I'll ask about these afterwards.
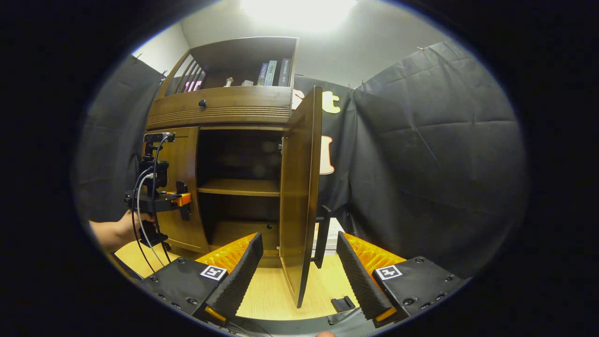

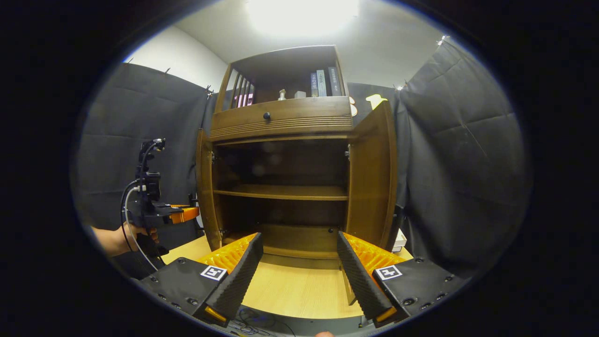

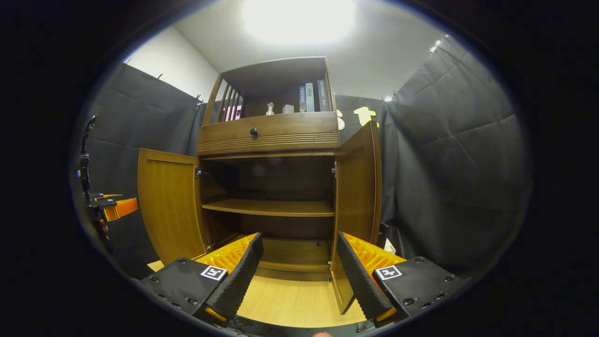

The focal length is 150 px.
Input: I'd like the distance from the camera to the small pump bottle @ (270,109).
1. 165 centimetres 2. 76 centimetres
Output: 2
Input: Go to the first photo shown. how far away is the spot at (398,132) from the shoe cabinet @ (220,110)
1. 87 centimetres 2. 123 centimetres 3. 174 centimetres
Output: 1
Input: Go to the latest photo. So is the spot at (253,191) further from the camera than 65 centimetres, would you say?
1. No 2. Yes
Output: 2
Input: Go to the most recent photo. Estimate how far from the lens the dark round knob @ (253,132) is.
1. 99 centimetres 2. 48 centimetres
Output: 2
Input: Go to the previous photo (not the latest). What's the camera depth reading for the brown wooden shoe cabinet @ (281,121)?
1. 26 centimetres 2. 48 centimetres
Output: 2
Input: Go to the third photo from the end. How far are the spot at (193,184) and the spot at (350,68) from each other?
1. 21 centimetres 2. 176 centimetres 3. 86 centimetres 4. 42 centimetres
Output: 2
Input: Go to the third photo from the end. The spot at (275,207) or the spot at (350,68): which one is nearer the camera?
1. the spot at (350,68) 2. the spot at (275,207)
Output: 2
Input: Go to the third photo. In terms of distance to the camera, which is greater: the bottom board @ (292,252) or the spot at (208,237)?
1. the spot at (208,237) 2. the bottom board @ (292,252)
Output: 2
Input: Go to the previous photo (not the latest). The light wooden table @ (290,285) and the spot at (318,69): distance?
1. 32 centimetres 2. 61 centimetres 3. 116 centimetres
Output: 3
